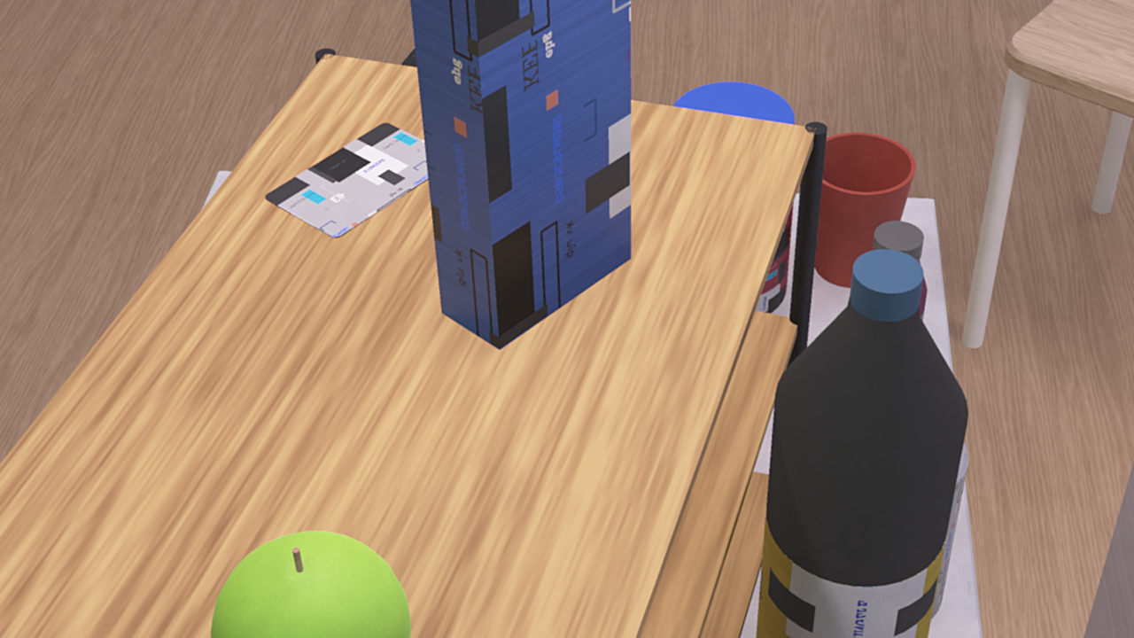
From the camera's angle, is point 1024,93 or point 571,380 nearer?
point 571,380

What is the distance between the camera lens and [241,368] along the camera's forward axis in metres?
0.729

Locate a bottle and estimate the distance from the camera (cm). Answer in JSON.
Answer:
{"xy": [862, 468], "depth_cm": 72.4}

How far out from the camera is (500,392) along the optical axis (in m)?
0.712

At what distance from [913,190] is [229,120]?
3.612 ft

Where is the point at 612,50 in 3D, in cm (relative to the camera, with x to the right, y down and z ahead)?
(1.9, -11.4, 69.4)

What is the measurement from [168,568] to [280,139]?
0.961 ft

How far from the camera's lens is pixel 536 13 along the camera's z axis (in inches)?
25.45

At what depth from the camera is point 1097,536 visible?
1.958 m

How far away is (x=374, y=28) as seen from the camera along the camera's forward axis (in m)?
2.887

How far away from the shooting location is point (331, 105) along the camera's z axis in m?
0.887

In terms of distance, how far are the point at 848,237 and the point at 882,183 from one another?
6.1 centimetres

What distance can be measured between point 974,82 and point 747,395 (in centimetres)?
194.6

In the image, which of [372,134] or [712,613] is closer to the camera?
[372,134]

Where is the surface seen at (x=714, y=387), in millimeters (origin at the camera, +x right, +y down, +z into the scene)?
(64, 30, 711)

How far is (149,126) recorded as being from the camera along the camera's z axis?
2.673 metres

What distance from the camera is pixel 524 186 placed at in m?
0.691
